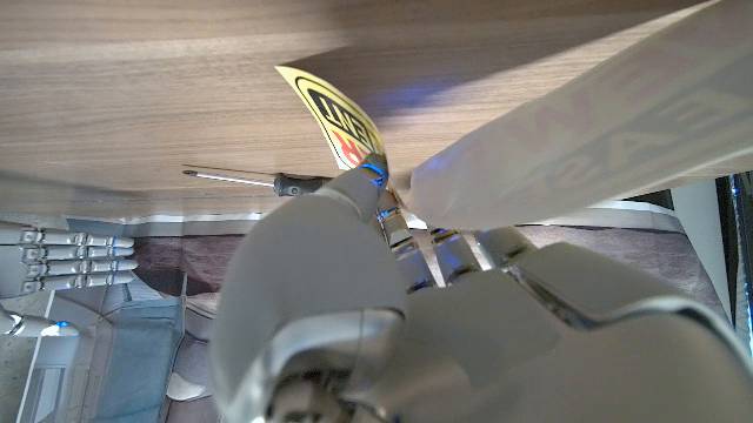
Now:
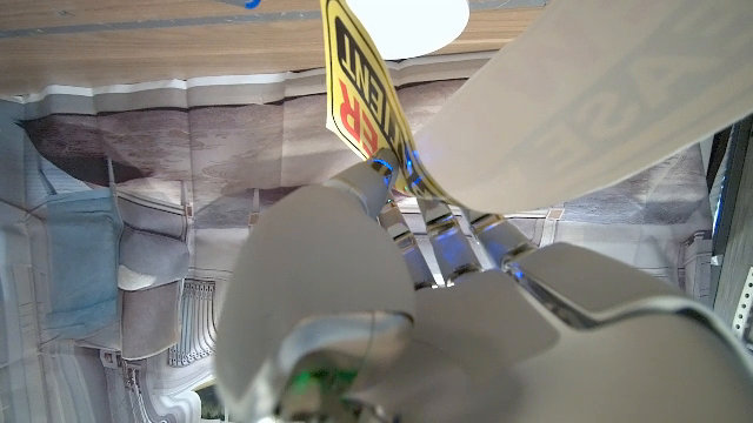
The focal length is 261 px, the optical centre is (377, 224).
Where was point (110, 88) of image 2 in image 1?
[198, 217]
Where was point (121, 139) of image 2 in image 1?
[199, 258]
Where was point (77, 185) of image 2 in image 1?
[151, 294]
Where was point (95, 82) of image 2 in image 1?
[188, 212]
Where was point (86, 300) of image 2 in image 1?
[130, 406]
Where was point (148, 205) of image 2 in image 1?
[212, 317]
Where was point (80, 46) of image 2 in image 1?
[199, 202]
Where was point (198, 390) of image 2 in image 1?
out of view
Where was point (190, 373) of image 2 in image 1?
out of view
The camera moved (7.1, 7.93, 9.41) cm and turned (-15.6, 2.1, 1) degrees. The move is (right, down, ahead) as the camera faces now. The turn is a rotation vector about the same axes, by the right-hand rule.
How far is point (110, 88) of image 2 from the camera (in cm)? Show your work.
Same point in image 1: (198, 217)
Lens distortion: small, but non-square pixels can throw off triangulation
Depth: about 57.7 cm
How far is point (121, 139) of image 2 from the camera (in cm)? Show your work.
Same point in image 1: (199, 258)
Lens distortion: small
Corrected for the turn = (199, 258) rotated by (15.6, -2.1, -1) degrees = (185, 190)
Shift in x = 185 - 121 = 64 px
Pixels from centre = 185 - 377 = -192 px
Depth = (focal length * move right - pixels from centre * move ahead) / shift = (261 * 7.1 - (-192) * 9.41) / 64 = (1853.1 - (-1806.72)) / 64 = 3659.82 / 64 = 57.2 cm
